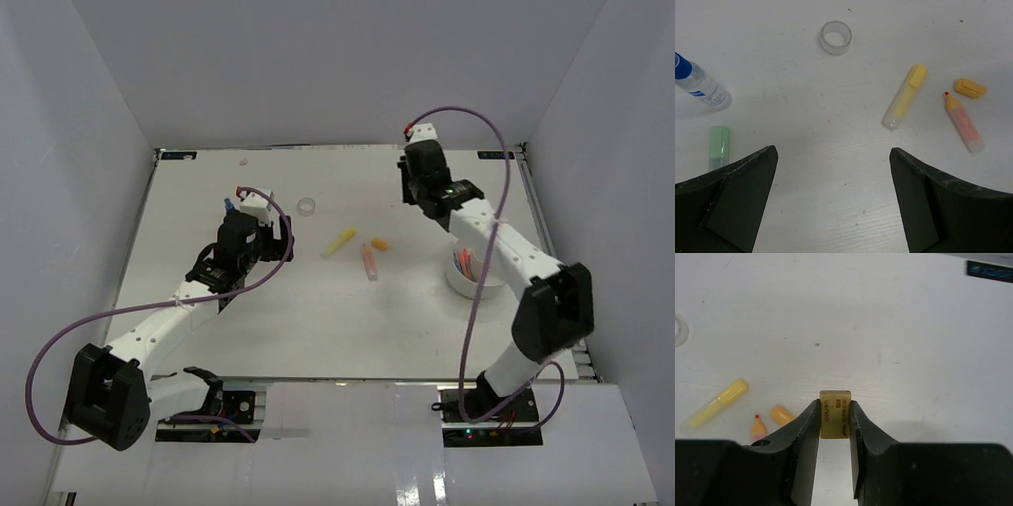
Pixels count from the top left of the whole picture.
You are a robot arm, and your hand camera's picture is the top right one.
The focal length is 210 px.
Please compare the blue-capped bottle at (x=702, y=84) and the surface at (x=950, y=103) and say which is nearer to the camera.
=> The blue-capped bottle at (x=702, y=84).
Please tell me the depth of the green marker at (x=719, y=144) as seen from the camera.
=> 27.2 cm.
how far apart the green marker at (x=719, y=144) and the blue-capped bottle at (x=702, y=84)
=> 8.2 cm.
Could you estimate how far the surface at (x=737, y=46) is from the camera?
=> 32.2 cm.
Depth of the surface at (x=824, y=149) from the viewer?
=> 30.0 cm.
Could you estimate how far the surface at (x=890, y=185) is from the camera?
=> 29.7 cm.
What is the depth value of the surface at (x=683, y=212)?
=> 6.3 cm.
